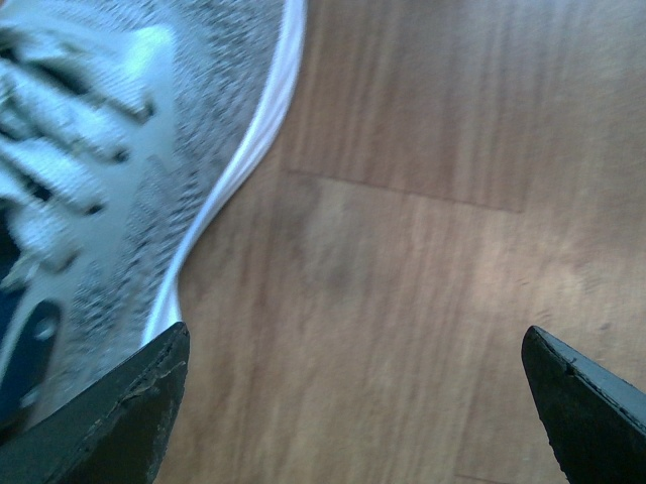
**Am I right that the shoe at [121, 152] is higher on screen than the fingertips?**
Yes

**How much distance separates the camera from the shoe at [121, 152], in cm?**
9.7 centimeters

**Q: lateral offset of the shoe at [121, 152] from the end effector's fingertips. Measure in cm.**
Left 5.7 centimeters

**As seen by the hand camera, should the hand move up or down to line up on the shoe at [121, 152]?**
Up

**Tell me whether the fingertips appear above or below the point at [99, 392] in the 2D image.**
Above

